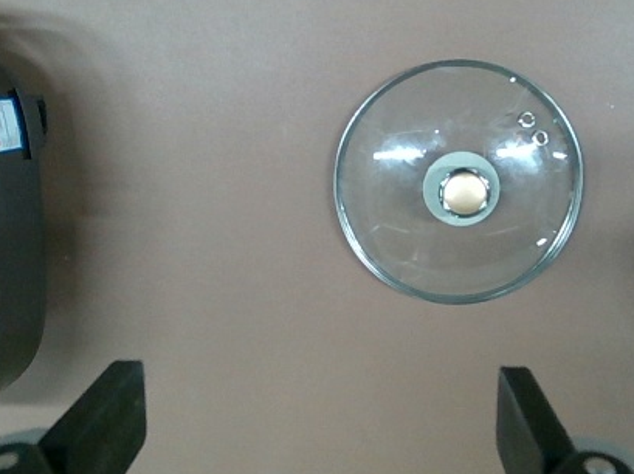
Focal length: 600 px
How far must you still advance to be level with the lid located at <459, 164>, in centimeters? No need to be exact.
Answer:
39
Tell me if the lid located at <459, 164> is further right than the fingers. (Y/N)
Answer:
Y
